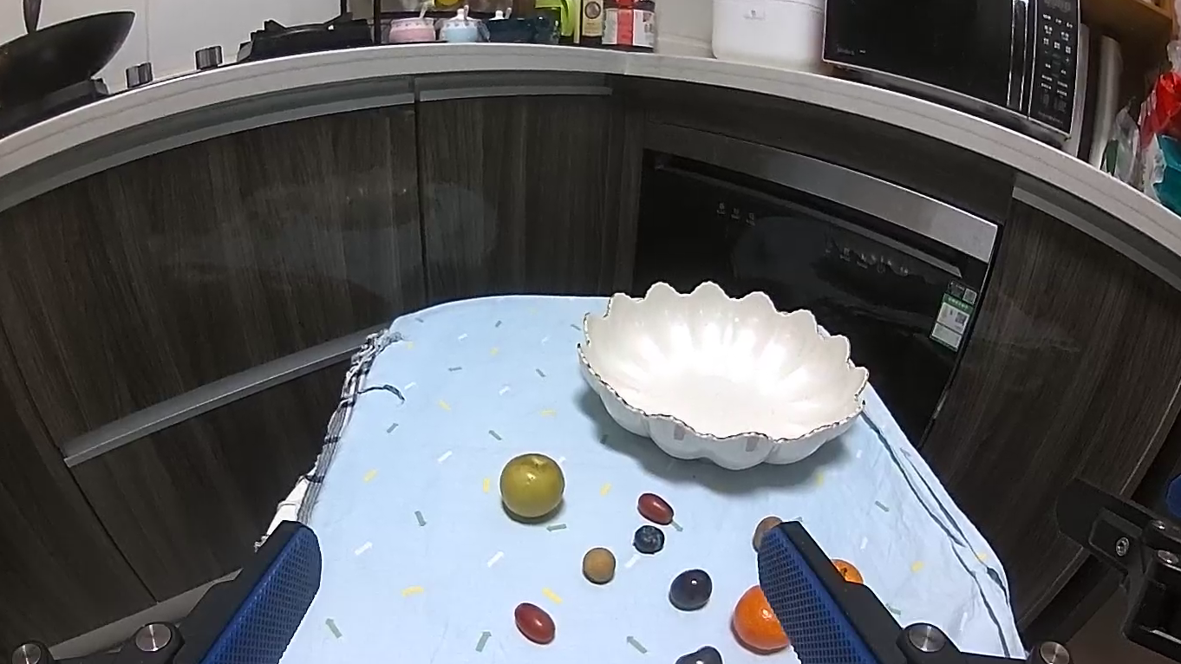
If one person said the rice cooker is left of the green apple and another said the green apple is left of the rice cooker, which claim would be right, the first claim or the second claim? -> The second claim.
To bring the green apple into the middle of the view after focusing on the rice cooker, should I tell the operator to pan right or left? -> Left.
Suppose a leash fixed at the camera lets a toy go as far as the green apple at most. Could the toy get to the rice cooker? -> No.
If the photo were a map with north at the top, would the blueberry be south of the rice cooker? -> Yes.
If the lens is focused on the rice cooker, should I tell the photographer to turn the focus farther or nearer to sharpen the green apple? -> Nearer.
